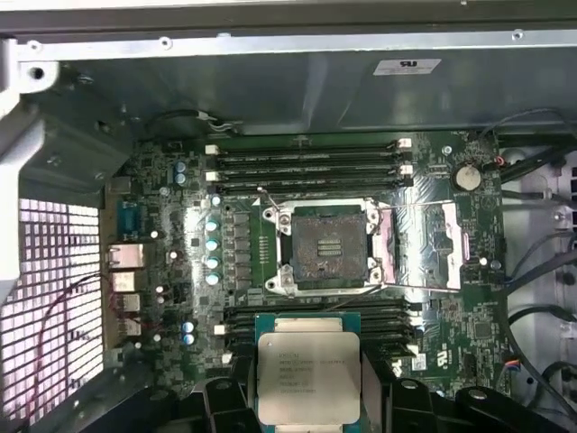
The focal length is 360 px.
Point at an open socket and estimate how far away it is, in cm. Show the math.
Position in the image: (326, 244)
Edges: (276, 249), (392, 245)
Size in pixels = sqrt((392 - 276)^2 + (249 - 245)^2) = 116 px
Actual size ≈ 9.2 cm
Depth = focal length * actual size / size in pixels = 360 * 9.2 / 116 = 28.6 cm
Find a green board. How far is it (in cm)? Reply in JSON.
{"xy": [469, 316], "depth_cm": 28.7}
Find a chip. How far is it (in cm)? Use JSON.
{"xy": [306, 365], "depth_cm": 15.0}
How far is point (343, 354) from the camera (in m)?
0.149
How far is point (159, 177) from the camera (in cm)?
28.6
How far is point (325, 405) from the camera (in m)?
0.149
